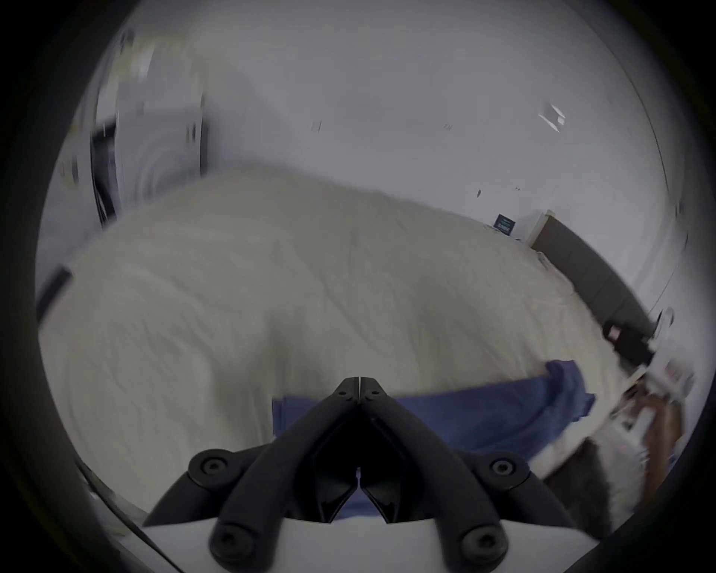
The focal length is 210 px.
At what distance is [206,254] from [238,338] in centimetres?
17.8

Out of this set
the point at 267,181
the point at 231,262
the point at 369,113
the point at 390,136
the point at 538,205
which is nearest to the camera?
the point at 231,262

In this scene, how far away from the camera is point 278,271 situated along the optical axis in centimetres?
32.2

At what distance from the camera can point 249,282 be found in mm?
288

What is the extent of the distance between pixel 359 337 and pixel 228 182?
0.63 m

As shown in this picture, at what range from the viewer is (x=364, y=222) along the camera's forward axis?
0.55 metres

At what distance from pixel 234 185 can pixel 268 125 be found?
1.935ft

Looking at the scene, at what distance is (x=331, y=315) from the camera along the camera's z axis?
0.963 feet

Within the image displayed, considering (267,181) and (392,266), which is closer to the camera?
(392,266)

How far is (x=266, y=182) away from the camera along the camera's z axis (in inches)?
23.86

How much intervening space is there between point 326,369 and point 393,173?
106.8 centimetres

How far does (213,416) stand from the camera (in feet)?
0.49

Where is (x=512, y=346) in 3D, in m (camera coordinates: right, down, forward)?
(0.329, 0.125, 0.366)

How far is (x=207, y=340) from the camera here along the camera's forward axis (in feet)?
0.67

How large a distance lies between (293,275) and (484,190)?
1.25 metres

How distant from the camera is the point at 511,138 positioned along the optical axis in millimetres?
802

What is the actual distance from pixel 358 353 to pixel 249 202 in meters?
0.46

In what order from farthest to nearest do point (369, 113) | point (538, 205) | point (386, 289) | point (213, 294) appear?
1. point (538, 205)
2. point (369, 113)
3. point (386, 289)
4. point (213, 294)

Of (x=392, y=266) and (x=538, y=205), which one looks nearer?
(x=392, y=266)

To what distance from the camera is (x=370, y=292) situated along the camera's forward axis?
352 mm

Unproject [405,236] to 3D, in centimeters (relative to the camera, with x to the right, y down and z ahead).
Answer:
(13.1, -14.1, 56.4)

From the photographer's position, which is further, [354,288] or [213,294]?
[354,288]

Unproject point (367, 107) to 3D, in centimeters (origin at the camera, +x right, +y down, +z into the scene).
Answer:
(4.2, -86.7, 78.3)
